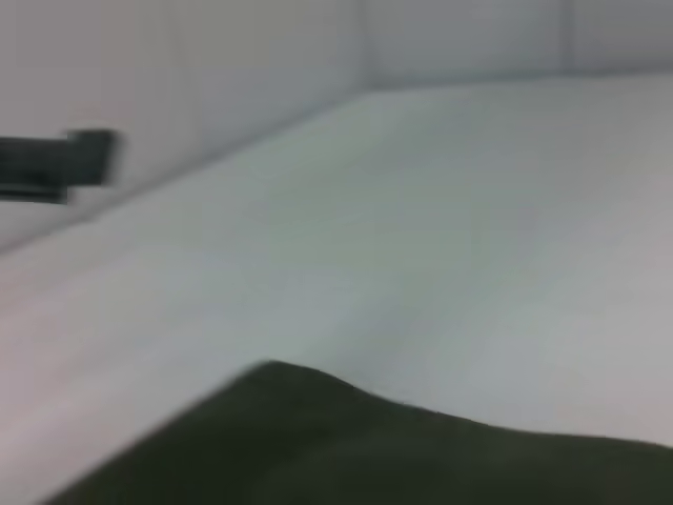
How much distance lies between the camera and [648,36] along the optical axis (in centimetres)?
85.1

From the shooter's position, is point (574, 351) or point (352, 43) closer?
point (574, 351)

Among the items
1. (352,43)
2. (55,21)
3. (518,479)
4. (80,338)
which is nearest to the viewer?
(518,479)

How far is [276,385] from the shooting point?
389mm

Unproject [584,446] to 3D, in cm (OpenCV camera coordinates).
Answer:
(10.7, 8.5, 28.5)

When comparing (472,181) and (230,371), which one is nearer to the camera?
(230,371)

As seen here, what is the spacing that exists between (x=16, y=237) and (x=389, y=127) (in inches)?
20.93

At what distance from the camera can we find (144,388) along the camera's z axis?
0.425 metres

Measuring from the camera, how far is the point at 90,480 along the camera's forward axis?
0.345 metres

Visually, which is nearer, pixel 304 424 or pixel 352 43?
pixel 304 424

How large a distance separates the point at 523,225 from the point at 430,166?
231 millimetres

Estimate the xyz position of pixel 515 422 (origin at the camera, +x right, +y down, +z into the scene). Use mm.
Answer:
(85, 83, 315)

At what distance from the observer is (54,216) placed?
80.8cm

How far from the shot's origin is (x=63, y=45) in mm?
784

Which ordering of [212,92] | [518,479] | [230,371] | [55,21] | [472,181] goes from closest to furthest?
[518,479]
[230,371]
[472,181]
[55,21]
[212,92]

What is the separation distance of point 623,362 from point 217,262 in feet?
1.264

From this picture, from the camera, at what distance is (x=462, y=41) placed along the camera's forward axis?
3.412 feet

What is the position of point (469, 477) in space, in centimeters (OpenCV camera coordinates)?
(5.6, 9.8, 28.3)

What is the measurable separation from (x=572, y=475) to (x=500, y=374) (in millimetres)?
88

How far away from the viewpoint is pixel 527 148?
2.374 ft

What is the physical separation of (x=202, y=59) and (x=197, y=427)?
26.94 inches

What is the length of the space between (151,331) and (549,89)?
70.3 cm

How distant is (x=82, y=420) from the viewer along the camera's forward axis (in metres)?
0.408
